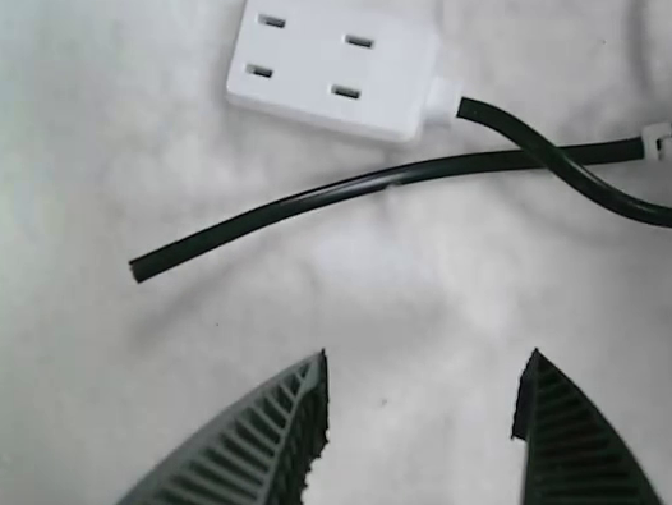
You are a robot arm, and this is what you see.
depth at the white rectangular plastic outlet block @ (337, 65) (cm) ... 13.5
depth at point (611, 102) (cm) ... 14.1
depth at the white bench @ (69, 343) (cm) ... 17.1
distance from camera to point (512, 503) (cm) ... 14.5
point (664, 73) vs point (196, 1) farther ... point (196, 1)
